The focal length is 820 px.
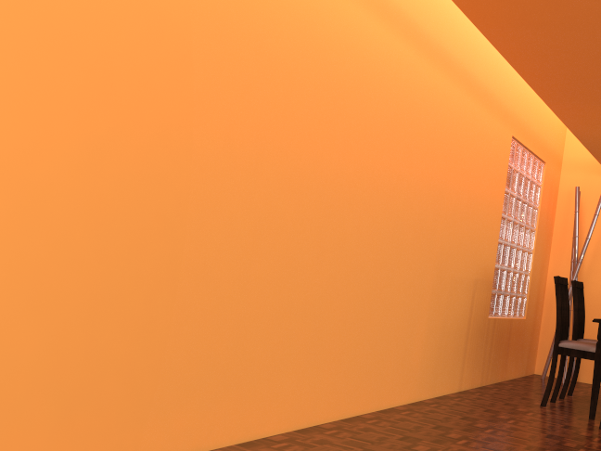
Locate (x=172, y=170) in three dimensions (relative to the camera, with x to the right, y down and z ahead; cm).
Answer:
(-38, -16, 242)

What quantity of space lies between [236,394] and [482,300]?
292 centimetres

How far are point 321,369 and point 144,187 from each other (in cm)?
141

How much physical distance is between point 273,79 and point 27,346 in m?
1.32

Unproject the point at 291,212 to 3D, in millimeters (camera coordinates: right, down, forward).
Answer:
(-33, -49, 3067)

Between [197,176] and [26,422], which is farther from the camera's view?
[197,176]

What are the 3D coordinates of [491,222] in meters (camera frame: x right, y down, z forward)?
(1.24, -0.02, 5.39)

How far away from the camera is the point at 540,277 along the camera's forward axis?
22.3 ft

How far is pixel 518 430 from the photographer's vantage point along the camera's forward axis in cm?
399

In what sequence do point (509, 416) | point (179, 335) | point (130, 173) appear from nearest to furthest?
1. point (130, 173)
2. point (179, 335)
3. point (509, 416)

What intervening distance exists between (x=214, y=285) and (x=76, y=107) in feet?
2.72

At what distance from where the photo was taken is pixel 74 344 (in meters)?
2.13

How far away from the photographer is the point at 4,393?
193cm

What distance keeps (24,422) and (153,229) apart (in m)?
0.65

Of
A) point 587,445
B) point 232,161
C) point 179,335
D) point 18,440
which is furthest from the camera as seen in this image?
point 587,445

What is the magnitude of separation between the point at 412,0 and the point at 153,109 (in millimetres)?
1950

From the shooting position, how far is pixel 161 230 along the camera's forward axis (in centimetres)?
240

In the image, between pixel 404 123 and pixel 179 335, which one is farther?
pixel 404 123

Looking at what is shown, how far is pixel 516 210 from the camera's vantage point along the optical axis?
598 centimetres

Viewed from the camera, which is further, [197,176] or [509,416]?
[509,416]

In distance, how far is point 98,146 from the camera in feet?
7.03

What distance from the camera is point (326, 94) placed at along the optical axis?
322 centimetres

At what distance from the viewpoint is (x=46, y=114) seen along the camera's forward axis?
1.98 meters
